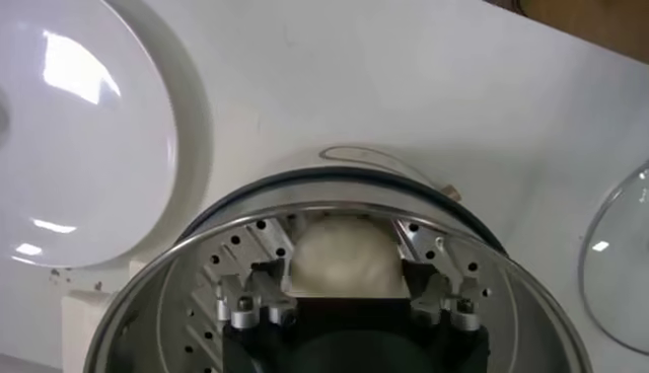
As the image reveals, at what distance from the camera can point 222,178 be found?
37.9cm

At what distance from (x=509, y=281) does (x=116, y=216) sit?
1.323 ft

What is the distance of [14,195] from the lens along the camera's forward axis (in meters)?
0.38

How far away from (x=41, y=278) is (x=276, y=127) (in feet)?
1.17

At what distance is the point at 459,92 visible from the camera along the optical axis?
350 mm

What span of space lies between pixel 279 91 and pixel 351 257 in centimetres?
20.4

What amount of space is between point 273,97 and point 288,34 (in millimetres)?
63

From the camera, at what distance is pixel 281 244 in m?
0.26

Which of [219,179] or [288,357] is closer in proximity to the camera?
[288,357]

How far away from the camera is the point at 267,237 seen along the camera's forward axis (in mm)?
259

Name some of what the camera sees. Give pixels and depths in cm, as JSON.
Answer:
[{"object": "bun", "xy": [343, 258], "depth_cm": 22.9}]

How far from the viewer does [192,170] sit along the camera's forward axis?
376mm

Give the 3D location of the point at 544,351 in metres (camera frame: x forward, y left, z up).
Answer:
(0.221, -0.143, -0.107)

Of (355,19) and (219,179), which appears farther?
(219,179)

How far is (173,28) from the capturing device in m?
0.33

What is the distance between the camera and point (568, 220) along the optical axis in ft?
1.26

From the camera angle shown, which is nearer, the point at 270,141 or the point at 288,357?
the point at 288,357

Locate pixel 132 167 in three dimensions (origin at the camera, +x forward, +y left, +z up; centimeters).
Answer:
(36.7, 21.5, 2.5)
